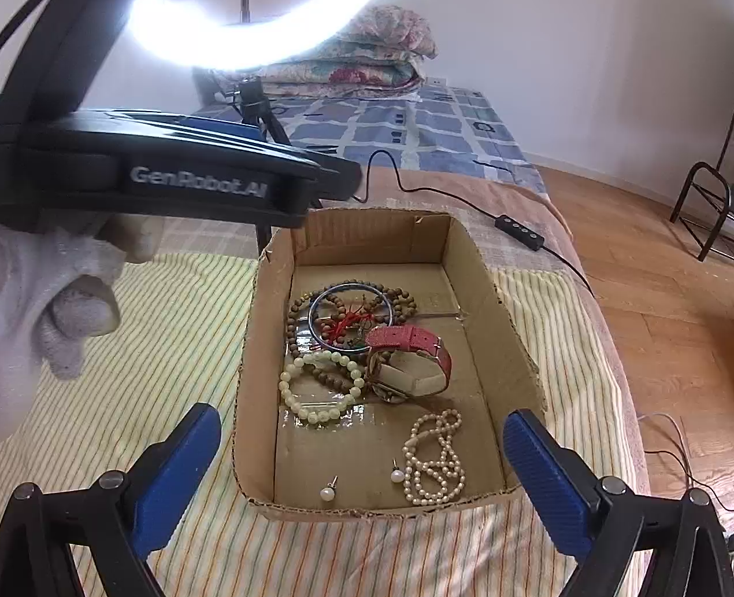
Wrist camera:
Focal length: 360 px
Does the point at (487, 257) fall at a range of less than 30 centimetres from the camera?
Nope.
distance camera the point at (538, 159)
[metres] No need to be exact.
1.49 metres.
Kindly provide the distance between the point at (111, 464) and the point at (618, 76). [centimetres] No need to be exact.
198 centimetres.
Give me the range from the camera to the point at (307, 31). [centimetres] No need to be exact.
25 centimetres.
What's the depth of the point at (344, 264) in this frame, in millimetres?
364 millimetres.
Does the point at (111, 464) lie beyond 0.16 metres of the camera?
Yep.
